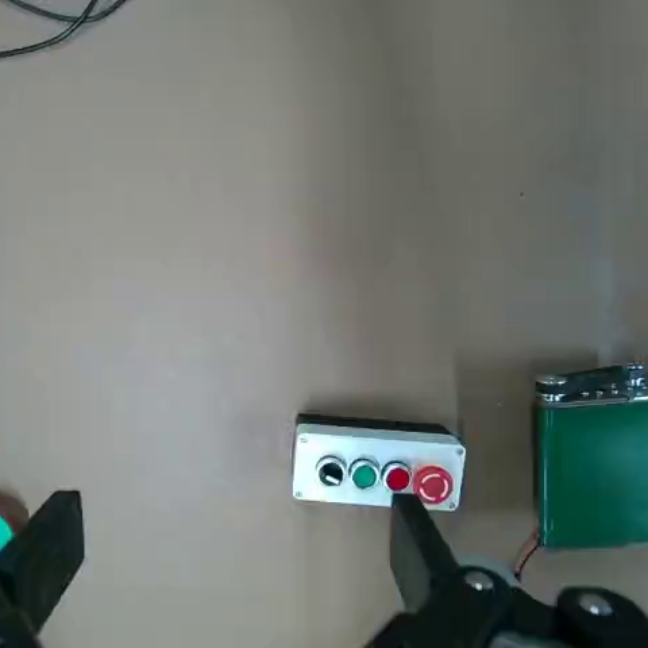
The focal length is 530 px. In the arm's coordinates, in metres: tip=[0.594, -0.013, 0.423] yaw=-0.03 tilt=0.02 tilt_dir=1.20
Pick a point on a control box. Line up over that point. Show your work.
Control box: at (378, 469)
Where the gripper would land: (264, 335)
Error right in the image ≈ 0.114 m
Error up in the image ≈ -0.126 m
Image right, in the arm's axes = (cos(yaw), sin(yaw)) = (cos(-0.03), sin(-0.03)) = (1.000, -0.030)
Image up, in the arm's axes = (-sin(yaw), cos(yaw)) = (0.030, 1.000)
Move = error right * image right + error up * image up = 0.114 * (1.000, -0.030) + (-0.126) * (0.030, 1.000) = (0.110, -0.129) m
New position = tip + move = (0.594, -0.013) + (0.110, -0.129) = (0.704, -0.142) m
Distance to move = sqrt(0.110^2 + (-0.129)^2) = 0.170 m
Lined up already (within 0.02 m)? 0.170 >= 0.02, so no
